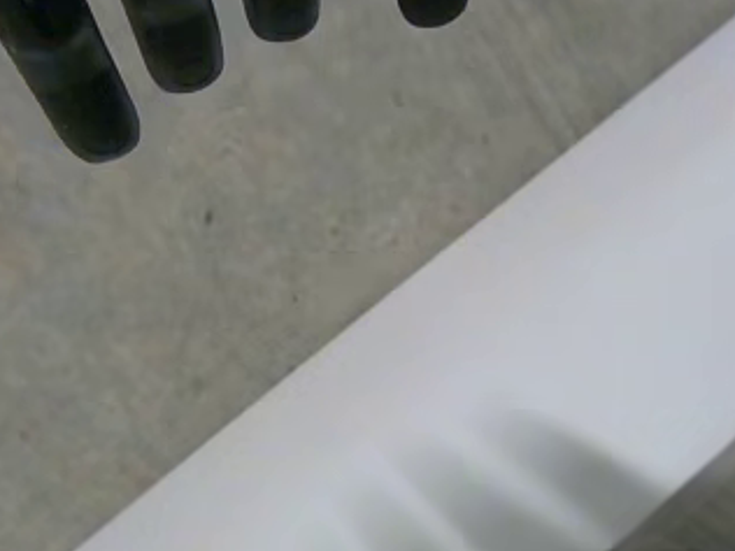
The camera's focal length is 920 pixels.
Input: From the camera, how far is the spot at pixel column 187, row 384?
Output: It's about 21.3 inches away.
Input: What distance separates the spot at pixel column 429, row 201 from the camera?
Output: Estimated at 22.3 inches.
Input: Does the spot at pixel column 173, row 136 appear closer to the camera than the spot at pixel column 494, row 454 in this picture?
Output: no
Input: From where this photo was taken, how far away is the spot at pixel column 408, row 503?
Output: Somewhere near 12.5 inches.
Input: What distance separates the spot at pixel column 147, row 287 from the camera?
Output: Close to 20.9 inches.
